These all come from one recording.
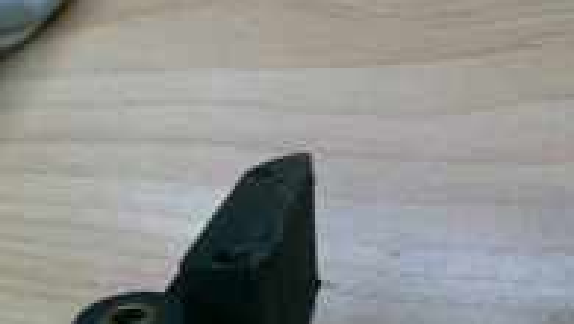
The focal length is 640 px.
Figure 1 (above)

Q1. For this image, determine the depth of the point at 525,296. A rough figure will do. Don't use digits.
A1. One hundred fourteen millimetres

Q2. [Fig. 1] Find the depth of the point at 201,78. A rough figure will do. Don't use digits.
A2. One hundred sixty millimetres

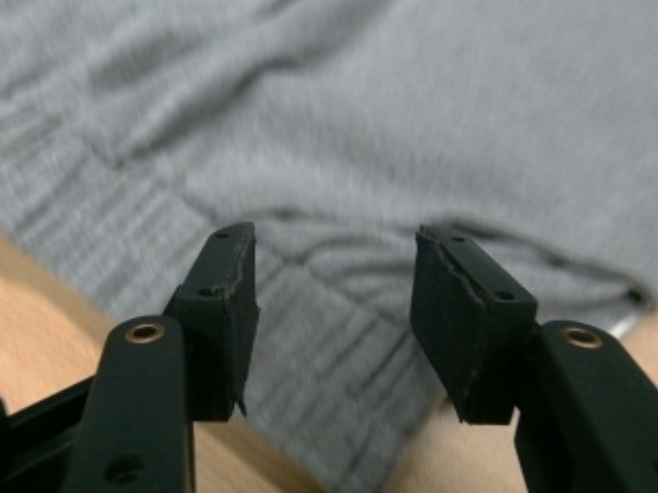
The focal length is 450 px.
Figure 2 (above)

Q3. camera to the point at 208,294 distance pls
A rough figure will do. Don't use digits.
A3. Seventy-one millimetres

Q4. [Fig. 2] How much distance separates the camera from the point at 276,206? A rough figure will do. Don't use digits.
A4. One hundred thirty-four millimetres

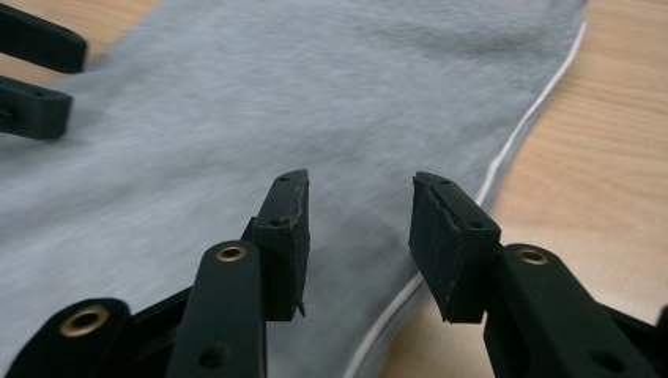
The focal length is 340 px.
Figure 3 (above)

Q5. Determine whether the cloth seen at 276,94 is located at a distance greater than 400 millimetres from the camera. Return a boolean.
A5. False

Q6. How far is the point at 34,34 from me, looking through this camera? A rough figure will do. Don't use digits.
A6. One hundred seventy-six millimetres

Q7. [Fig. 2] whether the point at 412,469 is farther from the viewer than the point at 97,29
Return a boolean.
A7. False

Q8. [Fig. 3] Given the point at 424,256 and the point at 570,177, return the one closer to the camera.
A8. The point at 424,256

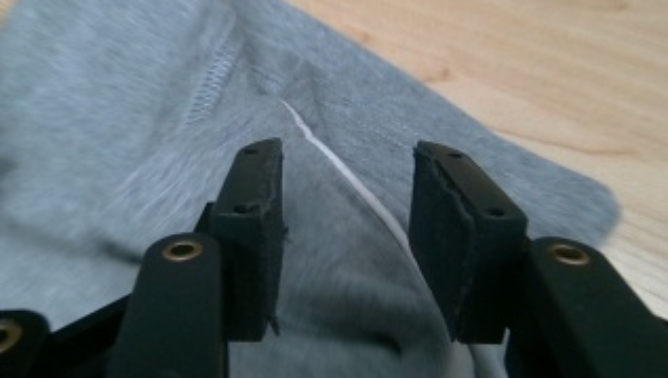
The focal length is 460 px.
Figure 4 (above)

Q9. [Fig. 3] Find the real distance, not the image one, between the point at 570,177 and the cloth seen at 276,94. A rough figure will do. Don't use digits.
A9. One hundred thirty-seven millimetres

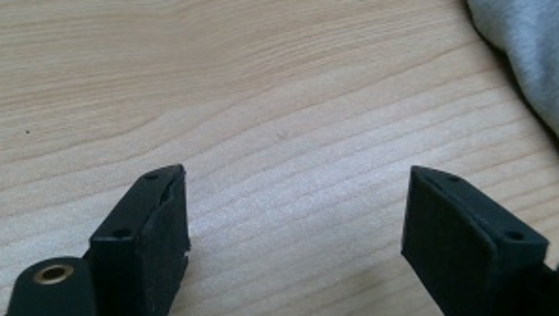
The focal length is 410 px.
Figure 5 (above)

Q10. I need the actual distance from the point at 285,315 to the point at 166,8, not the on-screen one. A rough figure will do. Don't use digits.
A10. One hundred twenty-five millimetres

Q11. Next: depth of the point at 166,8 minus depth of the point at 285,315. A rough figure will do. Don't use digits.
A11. Fifty-eight millimetres

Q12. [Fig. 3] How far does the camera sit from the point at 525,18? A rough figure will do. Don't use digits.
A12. One hundred eighty-seven millimetres

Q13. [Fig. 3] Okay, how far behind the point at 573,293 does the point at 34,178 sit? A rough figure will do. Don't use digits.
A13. Ninety-six millimetres

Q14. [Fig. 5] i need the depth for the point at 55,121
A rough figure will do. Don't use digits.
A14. One hundred twenty-eight millimetres

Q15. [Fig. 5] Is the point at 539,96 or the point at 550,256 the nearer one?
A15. The point at 550,256

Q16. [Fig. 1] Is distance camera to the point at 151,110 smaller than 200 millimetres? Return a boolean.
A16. True

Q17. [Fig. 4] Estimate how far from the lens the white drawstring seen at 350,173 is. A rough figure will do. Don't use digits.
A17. One hundred forty-three millimetres

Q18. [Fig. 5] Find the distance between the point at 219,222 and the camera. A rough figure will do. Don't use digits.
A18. One hundred seventeen millimetres

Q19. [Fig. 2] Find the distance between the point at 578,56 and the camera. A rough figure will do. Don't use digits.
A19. One hundred eighty-one millimetres

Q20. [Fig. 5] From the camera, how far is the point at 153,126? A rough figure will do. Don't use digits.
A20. One hundred thirty-two millimetres

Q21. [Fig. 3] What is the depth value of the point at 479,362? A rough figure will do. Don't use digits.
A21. One hundred eight millimetres

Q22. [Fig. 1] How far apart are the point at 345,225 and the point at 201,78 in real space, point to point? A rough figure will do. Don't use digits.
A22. Fifty-four millimetres

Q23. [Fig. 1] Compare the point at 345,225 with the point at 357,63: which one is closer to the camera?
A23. The point at 345,225

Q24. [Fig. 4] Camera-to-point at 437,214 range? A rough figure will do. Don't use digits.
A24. Eighty-eight millimetres

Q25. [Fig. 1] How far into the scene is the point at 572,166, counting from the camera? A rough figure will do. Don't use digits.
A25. One hundred twenty-six millimetres

